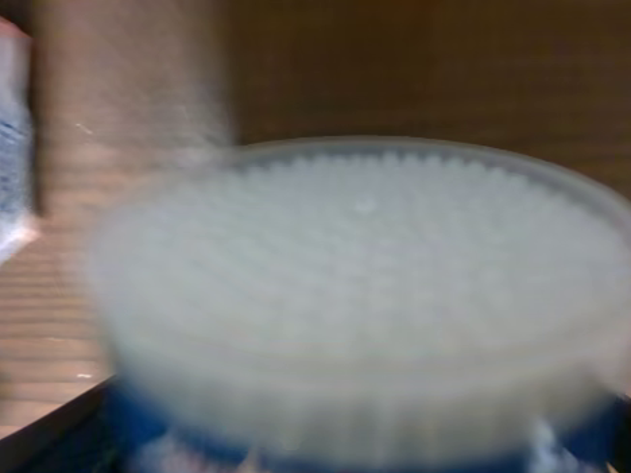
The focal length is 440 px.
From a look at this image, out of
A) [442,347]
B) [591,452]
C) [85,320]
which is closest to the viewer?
[591,452]

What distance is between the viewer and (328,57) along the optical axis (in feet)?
0.305

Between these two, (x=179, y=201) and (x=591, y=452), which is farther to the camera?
(x=179, y=201)

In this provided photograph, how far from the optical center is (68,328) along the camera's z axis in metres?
0.136

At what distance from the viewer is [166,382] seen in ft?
0.303

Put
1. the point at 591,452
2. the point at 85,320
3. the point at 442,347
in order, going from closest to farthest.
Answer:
the point at 591,452 < the point at 442,347 < the point at 85,320

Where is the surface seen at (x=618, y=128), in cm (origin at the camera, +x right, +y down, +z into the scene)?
(6.7, -2.4, 9.1)

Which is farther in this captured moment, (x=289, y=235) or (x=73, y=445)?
(x=289, y=235)

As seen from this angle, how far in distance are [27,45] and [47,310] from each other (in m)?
0.073

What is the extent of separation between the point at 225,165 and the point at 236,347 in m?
0.043

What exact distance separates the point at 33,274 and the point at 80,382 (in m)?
0.040

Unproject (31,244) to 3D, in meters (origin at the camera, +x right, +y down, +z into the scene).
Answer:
(-0.076, 0.002, 0.124)

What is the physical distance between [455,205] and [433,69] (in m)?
0.030

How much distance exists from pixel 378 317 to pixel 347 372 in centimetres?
1.5

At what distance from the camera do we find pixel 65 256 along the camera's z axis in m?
0.124

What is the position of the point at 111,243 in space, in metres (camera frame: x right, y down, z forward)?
(-0.053, 0.002, 0.119)

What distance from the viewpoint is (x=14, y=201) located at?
0.105m

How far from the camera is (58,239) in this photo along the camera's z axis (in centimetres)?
12.2

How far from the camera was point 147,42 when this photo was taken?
3.79 inches

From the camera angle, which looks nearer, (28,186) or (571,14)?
(571,14)

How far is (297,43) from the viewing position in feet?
0.303

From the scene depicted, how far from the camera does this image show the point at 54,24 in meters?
0.097

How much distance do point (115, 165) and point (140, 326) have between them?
0.041 meters
